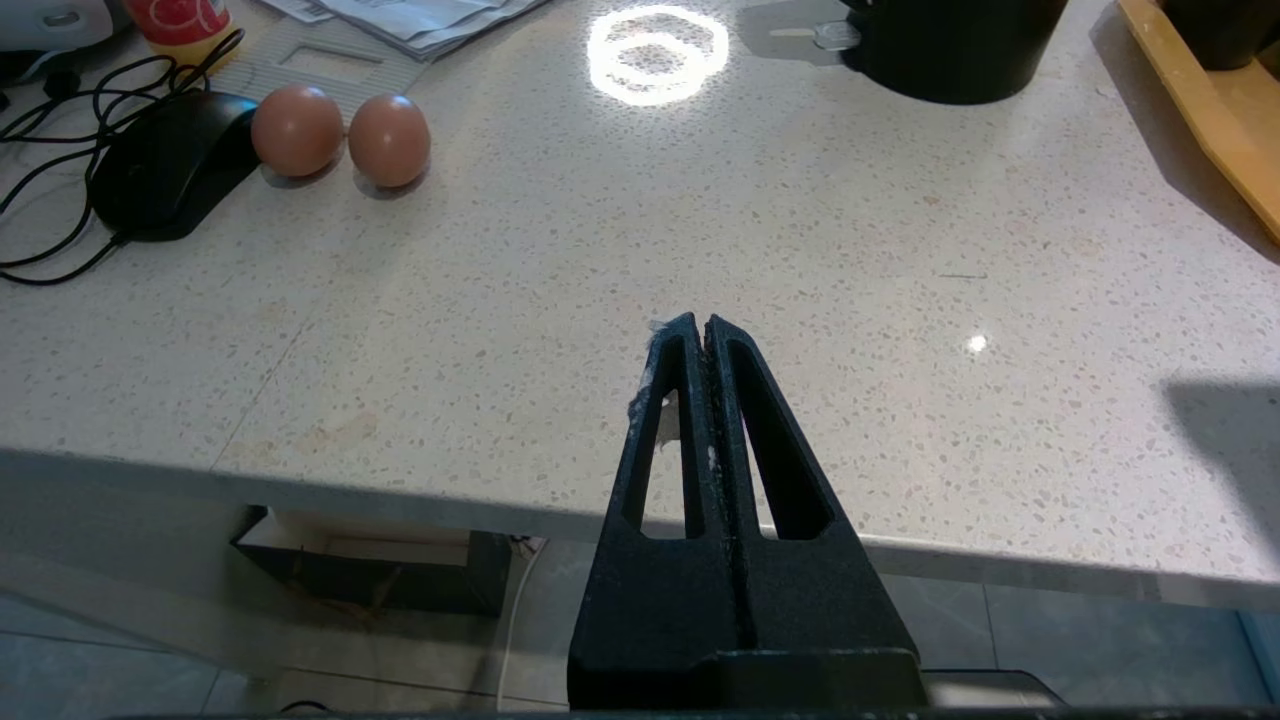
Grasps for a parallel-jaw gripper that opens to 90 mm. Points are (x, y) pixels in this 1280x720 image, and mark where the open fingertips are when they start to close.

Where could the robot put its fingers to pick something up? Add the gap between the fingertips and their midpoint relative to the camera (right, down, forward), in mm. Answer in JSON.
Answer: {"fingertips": [[337, 199], [448, 123]], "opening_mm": 87, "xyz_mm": [-146, -123, 383]}

